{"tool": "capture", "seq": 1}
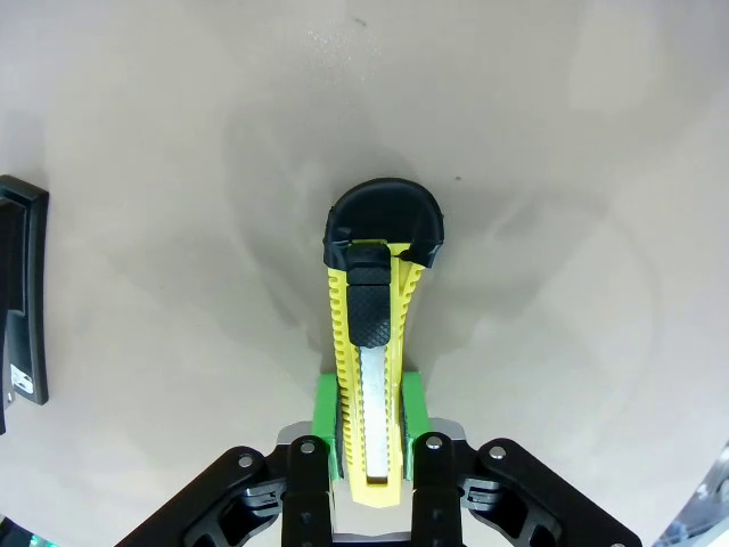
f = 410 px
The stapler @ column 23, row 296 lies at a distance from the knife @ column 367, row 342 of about 0.15 meters.
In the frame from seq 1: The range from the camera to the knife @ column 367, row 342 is 0.12 meters.
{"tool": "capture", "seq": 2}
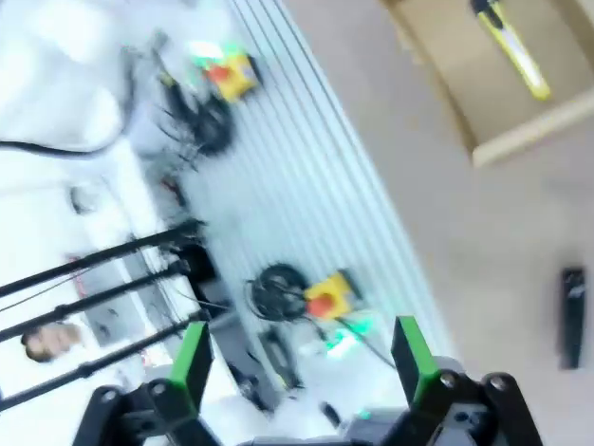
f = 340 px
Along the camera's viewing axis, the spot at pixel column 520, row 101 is 0.31 meters out.
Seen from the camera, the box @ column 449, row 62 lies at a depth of 0.35 meters.
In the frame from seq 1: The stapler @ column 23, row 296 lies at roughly 0.14 meters from the camera.
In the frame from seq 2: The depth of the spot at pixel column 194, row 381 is 0.11 meters.
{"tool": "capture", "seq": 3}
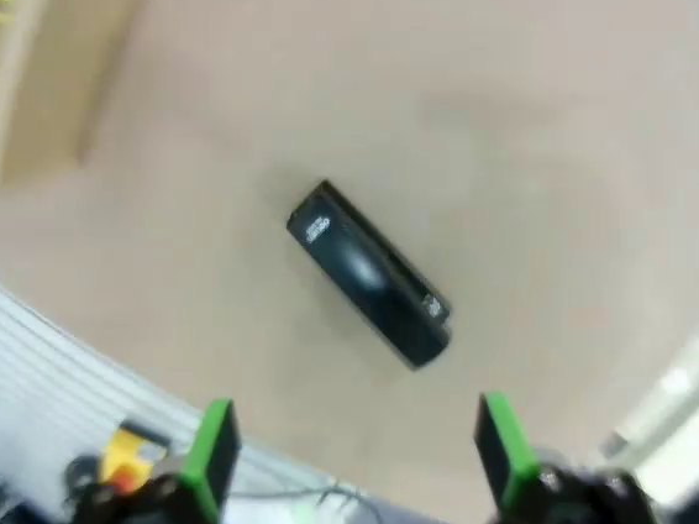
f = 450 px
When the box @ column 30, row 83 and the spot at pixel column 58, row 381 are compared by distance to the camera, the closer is the box @ column 30, row 83.
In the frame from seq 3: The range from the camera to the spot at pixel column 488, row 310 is 0.29 meters.
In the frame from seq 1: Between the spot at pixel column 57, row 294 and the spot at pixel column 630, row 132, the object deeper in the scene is the spot at pixel column 57, row 294.
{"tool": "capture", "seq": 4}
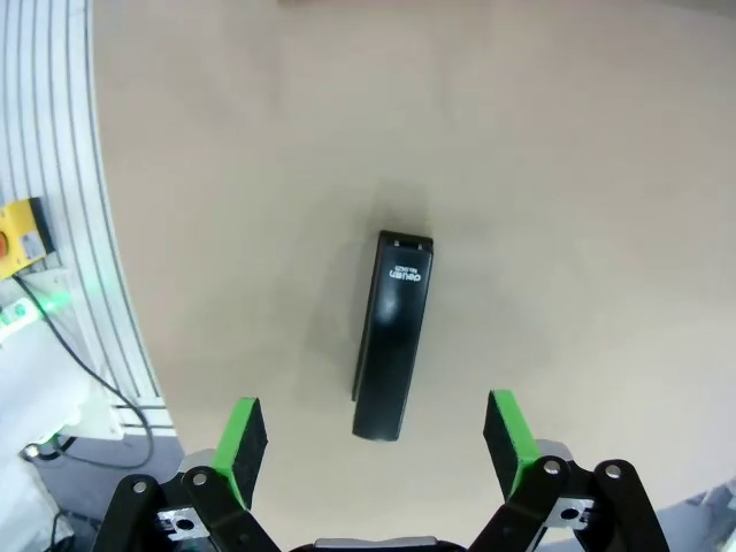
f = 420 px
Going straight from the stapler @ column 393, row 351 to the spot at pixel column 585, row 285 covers 0.14 meters.
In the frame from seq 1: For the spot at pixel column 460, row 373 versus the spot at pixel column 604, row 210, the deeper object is the spot at pixel column 460, row 373.
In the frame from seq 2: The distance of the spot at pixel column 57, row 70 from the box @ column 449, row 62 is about 0.64 meters.
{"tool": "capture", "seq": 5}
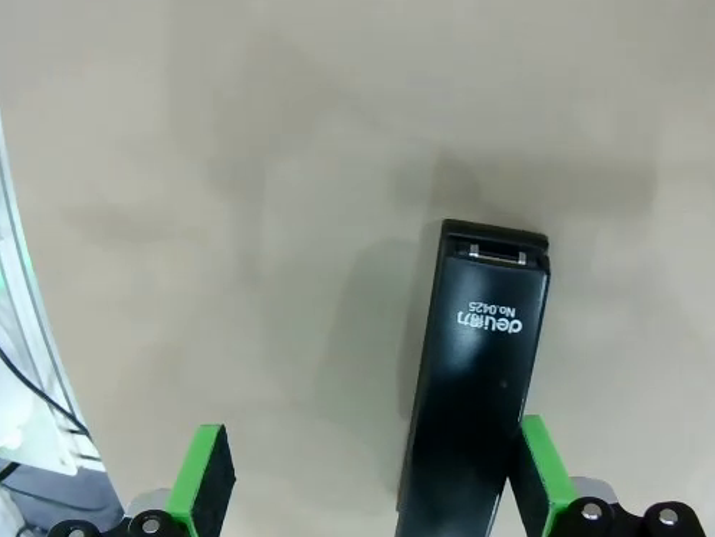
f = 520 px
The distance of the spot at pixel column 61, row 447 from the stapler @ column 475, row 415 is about 0.45 meters.
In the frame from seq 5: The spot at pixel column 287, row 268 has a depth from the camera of 0.17 meters.
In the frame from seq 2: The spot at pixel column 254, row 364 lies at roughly 0.91 meters from the camera.
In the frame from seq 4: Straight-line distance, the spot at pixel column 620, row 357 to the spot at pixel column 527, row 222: 0.13 meters.
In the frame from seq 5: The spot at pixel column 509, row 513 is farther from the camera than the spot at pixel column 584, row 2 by 0.06 meters.
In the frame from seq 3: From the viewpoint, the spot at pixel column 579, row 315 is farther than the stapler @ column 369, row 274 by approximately 0.05 meters.
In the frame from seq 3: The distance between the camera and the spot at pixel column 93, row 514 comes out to 0.08 meters.
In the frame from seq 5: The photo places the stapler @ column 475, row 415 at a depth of 0.13 meters.
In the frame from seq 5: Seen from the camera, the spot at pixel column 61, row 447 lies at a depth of 0.42 meters.
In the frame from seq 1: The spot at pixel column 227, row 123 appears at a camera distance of 0.13 meters.
